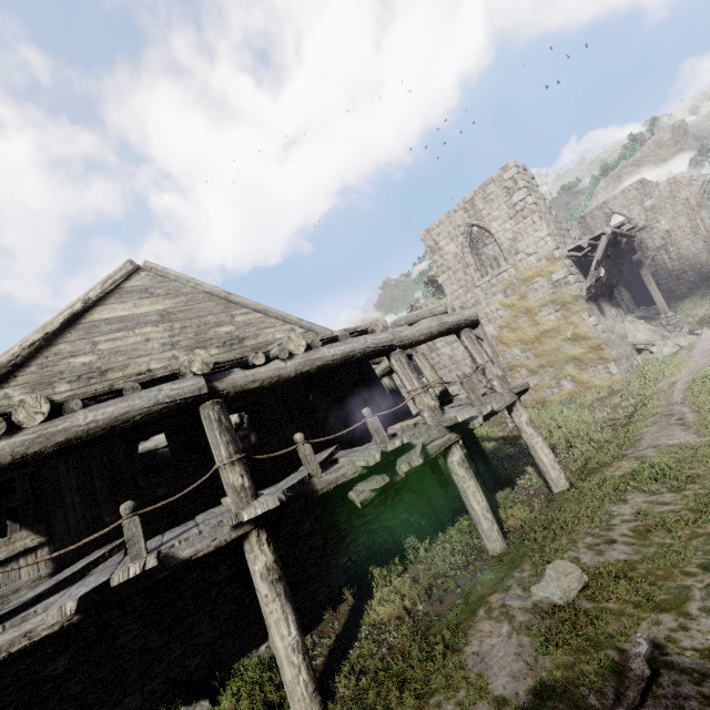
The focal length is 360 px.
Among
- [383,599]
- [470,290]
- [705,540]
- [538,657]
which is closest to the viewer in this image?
[538,657]

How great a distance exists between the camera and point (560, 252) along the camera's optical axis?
1625cm

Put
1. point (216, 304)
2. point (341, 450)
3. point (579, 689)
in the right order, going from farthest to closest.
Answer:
1. point (216, 304)
2. point (341, 450)
3. point (579, 689)

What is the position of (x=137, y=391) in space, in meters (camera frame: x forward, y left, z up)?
(5.69, 3.49, -0.58)

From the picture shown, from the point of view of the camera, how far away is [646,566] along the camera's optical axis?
4.89 m

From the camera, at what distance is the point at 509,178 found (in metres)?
16.9

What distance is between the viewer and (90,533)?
629 centimetres

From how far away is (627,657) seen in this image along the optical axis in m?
3.76

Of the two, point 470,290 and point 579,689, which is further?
point 470,290

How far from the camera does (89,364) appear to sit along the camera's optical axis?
7.60 m

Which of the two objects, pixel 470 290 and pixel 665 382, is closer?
pixel 665 382

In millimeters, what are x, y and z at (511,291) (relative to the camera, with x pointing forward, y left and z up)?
(17828, -7883, 3203)

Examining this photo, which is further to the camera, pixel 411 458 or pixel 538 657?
pixel 411 458

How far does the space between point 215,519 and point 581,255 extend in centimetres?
1957

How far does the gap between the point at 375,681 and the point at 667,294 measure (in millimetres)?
34413

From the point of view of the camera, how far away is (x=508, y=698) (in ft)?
12.5

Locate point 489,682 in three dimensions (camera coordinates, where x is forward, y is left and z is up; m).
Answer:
(4.04, -1.54, -3.73)

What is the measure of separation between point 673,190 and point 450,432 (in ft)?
123

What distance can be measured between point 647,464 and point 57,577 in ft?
33.7

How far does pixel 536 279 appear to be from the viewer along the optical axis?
1689 centimetres

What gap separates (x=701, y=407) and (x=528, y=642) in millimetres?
8570

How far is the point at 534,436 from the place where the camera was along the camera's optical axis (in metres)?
8.57

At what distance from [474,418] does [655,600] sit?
12.0ft
